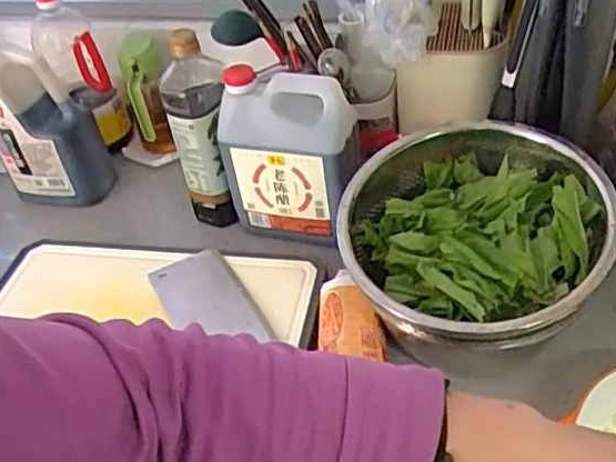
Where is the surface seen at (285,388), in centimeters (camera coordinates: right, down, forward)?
(-1.1, 8.0, 33.8)

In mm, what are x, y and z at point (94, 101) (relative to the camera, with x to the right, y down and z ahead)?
(-333, -204, 1054)

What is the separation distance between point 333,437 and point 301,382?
3.1 centimetres

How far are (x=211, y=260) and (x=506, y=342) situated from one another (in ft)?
1.324

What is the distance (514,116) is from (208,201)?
1.384 ft

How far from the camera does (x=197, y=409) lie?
32.3cm

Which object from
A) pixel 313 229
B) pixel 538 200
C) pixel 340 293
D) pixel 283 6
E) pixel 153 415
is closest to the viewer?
pixel 153 415

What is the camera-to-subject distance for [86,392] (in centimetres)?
28.6

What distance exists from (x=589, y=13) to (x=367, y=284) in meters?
0.371

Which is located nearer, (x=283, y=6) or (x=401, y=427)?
(x=401, y=427)

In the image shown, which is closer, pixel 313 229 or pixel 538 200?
pixel 538 200

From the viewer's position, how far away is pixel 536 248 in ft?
2.088

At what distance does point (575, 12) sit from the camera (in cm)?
64.1

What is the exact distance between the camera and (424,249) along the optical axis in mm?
677

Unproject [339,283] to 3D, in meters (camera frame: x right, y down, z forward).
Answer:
(0.036, 0.060, 0.756)

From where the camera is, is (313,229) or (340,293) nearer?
(340,293)

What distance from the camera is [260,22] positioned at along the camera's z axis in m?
0.885

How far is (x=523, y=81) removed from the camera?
2.379ft

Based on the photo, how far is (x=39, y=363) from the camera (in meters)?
0.271

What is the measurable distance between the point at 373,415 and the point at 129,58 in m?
0.747

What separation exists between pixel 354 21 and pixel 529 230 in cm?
38.9

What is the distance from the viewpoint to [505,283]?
59.3cm

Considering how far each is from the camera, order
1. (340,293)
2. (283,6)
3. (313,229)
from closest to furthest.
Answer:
(340,293) < (313,229) < (283,6)
